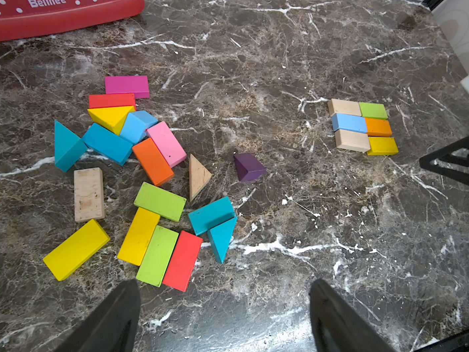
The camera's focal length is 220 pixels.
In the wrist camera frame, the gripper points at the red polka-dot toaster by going up.
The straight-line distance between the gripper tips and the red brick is 19.1 cm.
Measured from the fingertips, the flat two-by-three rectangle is 42.6 cm away.
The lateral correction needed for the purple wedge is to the right.
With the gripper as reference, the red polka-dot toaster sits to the left.
